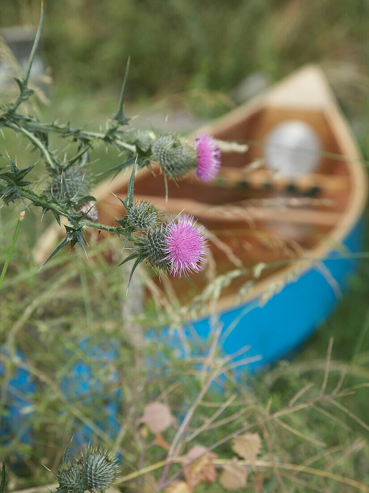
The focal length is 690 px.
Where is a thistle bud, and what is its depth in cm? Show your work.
Pixel: (174, 154)
Edges: (155, 140), (192, 169)
Size in the image = √((192 − 155)² + (169 − 140)²) = 47 px
Physical size ≈ 3.1 cm
Depth = focal length × physical size / size in the image = 690 × 3.1 / 47 = 45.5 cm
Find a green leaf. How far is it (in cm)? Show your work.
Pixel: (121, 98)
Edges: (119, 123), (128, 58)
Size in the image = √((128 − 119)² + (123 − 58)²) = 66 px
Physical size ≈ 4.5 cm
Depth = focal length × physical size / size in the image = 690 × 4.5 / 66 = 47.0 cm
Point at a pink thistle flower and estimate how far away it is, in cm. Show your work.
Pixel: (184, 245)
Edges: (180, 214), (188, 274)
Size in the image = √((188 − 180)² + (274 − 214)²) = 61 px
Physical size ≈ 3.5 cm
Depth = focal length × physical size / size in the image = 690 × 3.5 / 61 = 39.6 cm
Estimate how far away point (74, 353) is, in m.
0.595
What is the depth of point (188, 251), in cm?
40.6
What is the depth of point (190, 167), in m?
0.469
